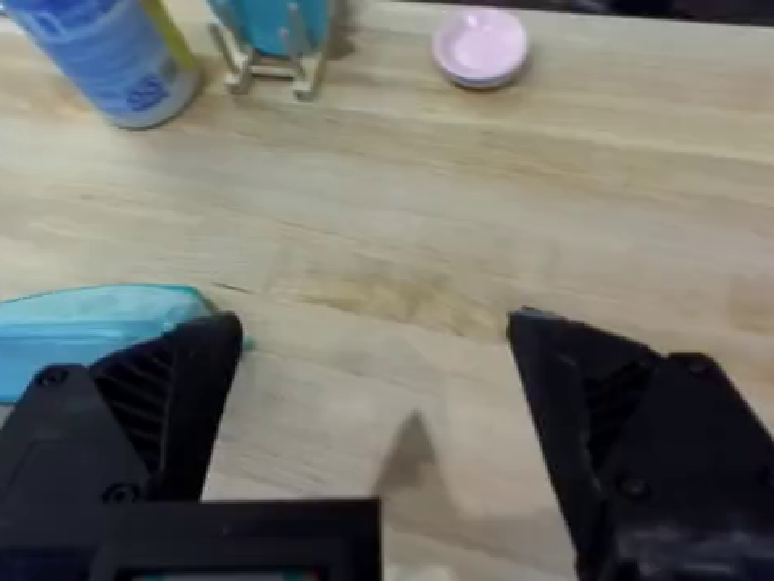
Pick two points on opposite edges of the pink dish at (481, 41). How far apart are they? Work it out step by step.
True size ≈ 7.9 cm
Opposite edges: (432, 45), (526, 45)
Size in the image = 526 - 432 = 94 px
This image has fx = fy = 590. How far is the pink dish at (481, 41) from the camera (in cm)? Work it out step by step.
Distance from the camera = focal length · true size / size in the image = 590 · 7.9 / 94 = 49.6 cm
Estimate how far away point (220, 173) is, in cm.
52.4
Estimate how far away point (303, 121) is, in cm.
52.9
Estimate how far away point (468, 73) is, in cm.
49.8
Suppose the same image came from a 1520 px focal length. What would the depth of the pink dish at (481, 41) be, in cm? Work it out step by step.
Distance from the camera = focal length · true size / size in the image = 1520 · 7.9 / 94 = 127.7 cm
